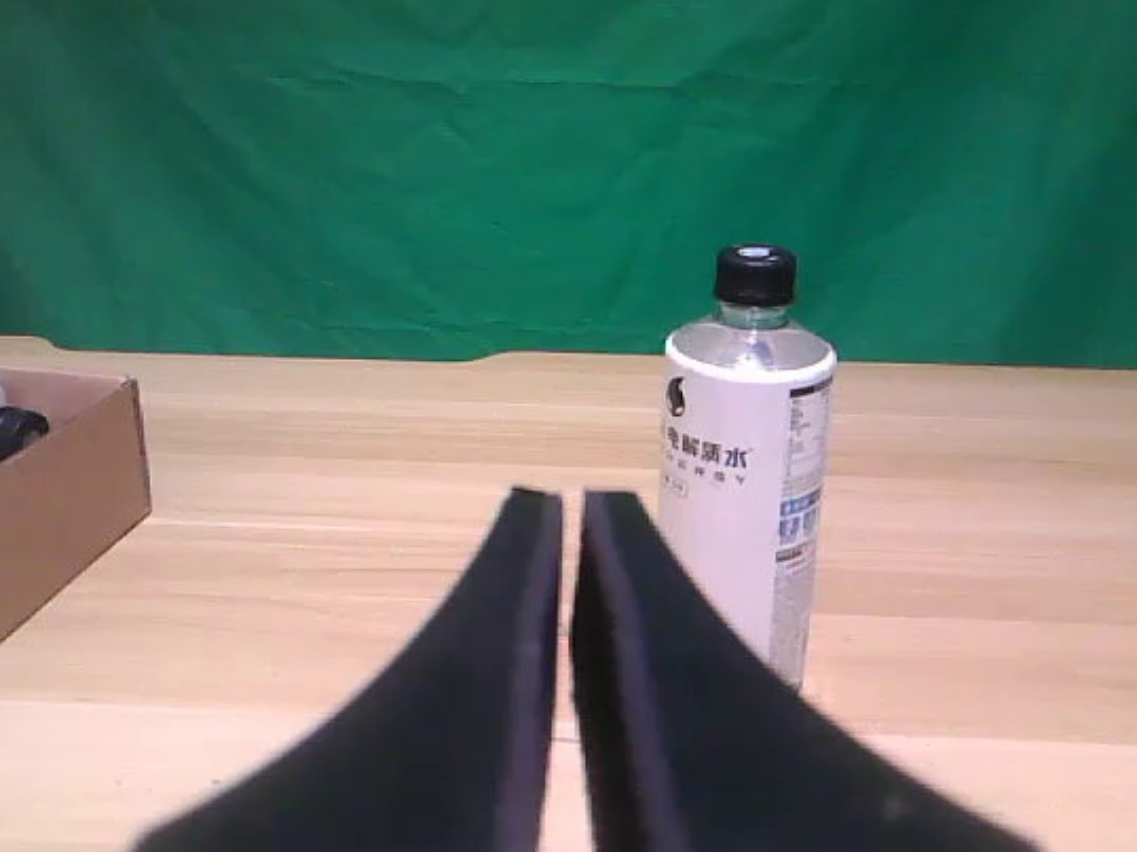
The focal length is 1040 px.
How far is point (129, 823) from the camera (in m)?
0.371
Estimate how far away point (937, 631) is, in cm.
48.5
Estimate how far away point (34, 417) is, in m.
0.532
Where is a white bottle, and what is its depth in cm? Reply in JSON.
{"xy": [751, 375], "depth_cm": 37.9}
